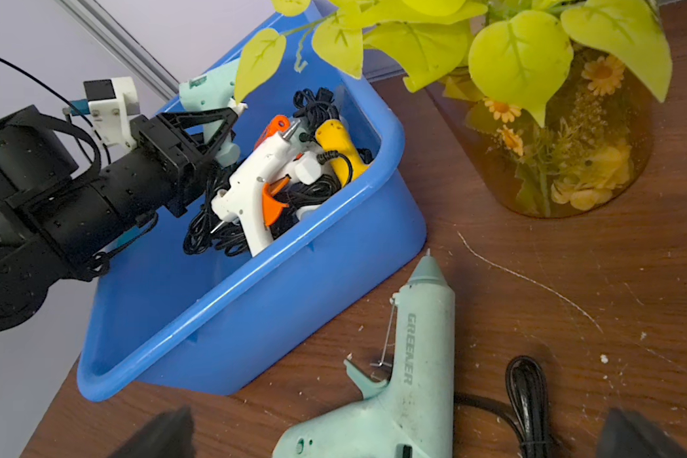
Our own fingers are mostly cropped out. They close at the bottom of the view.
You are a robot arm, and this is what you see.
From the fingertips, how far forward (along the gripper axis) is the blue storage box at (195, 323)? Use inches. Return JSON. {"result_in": 7.1}
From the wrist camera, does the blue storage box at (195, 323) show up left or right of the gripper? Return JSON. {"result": "left"}
